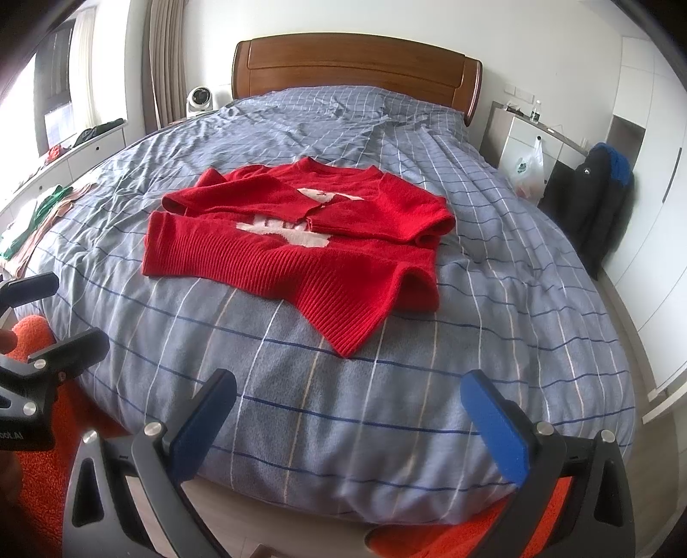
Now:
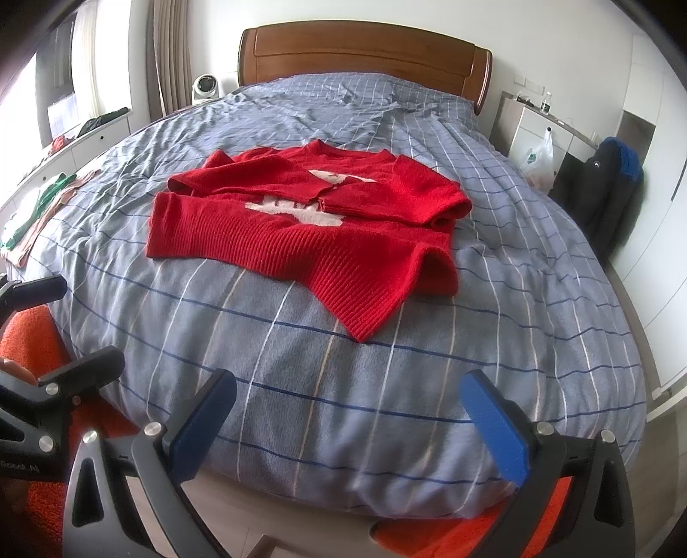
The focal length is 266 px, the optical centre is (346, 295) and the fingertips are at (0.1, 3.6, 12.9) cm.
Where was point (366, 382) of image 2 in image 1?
[350, 395]
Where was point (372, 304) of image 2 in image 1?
[355, 322]
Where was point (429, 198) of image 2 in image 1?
[413, 216]
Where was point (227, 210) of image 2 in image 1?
[218, 231]
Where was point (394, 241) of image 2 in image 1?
[376, 261]
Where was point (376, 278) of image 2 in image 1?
[359, 297]
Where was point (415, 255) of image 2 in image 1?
[396, 274]
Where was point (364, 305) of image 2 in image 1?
[347, 322]
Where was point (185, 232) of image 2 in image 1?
[179, 252]
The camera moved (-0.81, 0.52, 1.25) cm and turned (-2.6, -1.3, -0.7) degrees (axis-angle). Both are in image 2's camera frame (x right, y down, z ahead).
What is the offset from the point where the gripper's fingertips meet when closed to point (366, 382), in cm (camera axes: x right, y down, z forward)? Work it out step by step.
Same point in image 1: (350, 395)
Lens distortion: too large to triangulate
Depth ≈ 18.7 cm
Right of the camera ≈ 1.5 cm
Down from the camera ≈ 6.4 cm
From the fingertips = (right, down, depth) - fingertips = (1.5, 6.4, 18.7) - (0.1, 3.6, 12.9) = (1.4, 2.8, 5.8) cm
Would the fingertips close on that exact spot? no
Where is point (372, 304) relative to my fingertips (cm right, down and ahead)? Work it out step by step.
Same point in image 1: (355, 322)
Lens distortion: small
Corrected for the turn = (355, 322) rotated by (2.6, 1.3, 0.7) degrees = (361, 310)
Parallax in x = 361 - 372 = -11 px
Pixels from centre = 361 - 346 = 15 px
Depth = (focal length * move right - pixels from centre * move ahead) / parallax = (266 * (-0.81) - 15 * 1.25) / (-11) = (-215.46 - 18.75) / (-11) = -234.21 / (-11) = 21.3 cm
Right of the camera = (x - centre x) * depth / focal length = (372 - 346) * 21.3 / 266 = 2.1 cm
Down from the camera = (y - centre y) * depth / focal length = (304 - 295) * 21.3 / 266 = 0.7 cm
From the fingertips = (right, down, depth) - fingertips = (2.1, 0.7, 21.3) - (0.1, 3.6, 12.9) = (2.0, -2.9, 8.4) cm
Would the fingertips close on that exact spot? no
